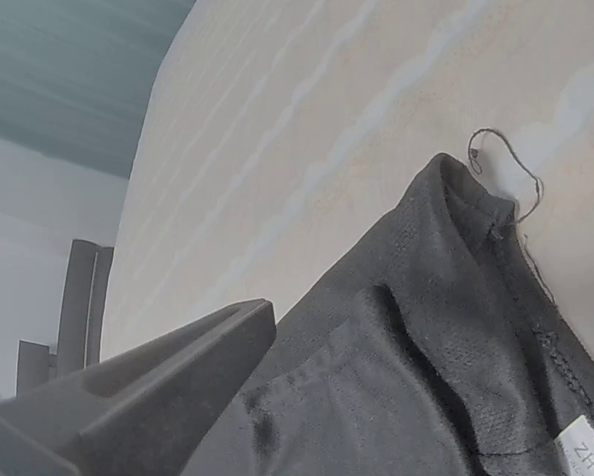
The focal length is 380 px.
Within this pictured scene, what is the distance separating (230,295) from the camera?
0.304 meters

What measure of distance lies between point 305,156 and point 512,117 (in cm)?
14.4

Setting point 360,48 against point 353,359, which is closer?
point 353,359

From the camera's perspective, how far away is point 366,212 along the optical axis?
177mm

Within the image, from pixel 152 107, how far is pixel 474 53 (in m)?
1.211

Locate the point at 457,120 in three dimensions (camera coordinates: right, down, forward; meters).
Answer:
(0.062, -0.045, 0.135)

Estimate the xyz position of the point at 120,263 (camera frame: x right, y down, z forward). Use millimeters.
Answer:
(-413, 72, 922)

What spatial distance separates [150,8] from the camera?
147.5 centimetres

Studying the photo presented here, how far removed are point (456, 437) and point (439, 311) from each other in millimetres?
40

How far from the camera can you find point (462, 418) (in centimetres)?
11.0

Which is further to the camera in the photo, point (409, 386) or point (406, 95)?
point (406, 95)

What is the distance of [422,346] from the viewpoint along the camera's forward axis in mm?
121

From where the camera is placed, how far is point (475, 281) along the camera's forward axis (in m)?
0.104

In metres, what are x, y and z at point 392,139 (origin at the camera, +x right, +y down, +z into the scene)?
(0.043, -0.045, 0.168)

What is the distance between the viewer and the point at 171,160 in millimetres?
626

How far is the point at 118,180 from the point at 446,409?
2800 mm

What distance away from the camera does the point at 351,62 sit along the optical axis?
8.26 inches

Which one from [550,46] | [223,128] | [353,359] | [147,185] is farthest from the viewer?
[147,185]

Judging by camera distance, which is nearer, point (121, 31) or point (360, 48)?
point (360, 48)

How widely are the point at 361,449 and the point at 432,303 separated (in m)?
0.073

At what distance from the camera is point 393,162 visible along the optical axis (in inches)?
6.49

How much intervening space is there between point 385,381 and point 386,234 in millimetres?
53

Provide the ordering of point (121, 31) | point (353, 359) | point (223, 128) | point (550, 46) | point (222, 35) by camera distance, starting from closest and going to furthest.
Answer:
point (550, 46) < point (353, 359) < point (223, 128) < point (222, 35) < point (121, 31)
